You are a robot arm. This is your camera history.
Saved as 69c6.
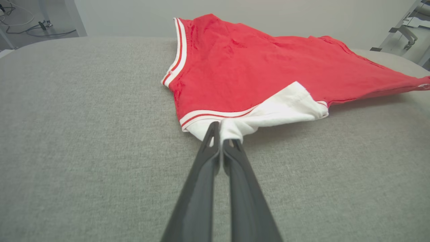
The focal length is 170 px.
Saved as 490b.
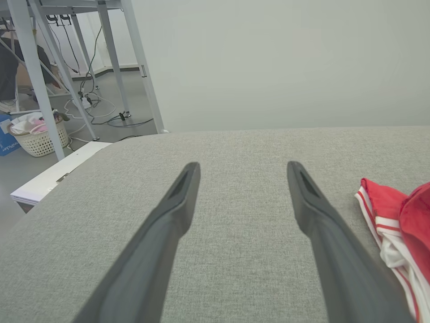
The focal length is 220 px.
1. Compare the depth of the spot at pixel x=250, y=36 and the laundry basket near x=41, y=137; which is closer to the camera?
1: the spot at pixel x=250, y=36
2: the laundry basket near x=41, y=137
1
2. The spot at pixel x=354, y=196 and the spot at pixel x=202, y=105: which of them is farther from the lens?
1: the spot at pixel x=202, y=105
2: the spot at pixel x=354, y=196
1
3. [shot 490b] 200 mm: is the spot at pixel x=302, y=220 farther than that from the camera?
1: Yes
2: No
2
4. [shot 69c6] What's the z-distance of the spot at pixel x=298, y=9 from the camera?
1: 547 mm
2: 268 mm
1
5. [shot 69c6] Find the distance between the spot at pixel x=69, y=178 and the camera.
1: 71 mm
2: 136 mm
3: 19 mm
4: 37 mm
2
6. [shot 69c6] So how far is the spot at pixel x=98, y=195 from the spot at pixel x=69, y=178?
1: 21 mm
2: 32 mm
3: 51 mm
2
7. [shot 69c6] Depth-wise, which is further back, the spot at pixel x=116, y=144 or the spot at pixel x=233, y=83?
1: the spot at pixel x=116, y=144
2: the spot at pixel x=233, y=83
2
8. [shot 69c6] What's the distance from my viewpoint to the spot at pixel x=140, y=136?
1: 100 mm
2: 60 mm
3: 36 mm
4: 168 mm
4
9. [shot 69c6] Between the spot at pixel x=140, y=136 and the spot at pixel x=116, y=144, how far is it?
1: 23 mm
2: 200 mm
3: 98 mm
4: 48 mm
1
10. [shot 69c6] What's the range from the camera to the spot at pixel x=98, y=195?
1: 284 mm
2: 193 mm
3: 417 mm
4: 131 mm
4
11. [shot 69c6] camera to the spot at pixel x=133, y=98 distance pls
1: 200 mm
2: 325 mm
1
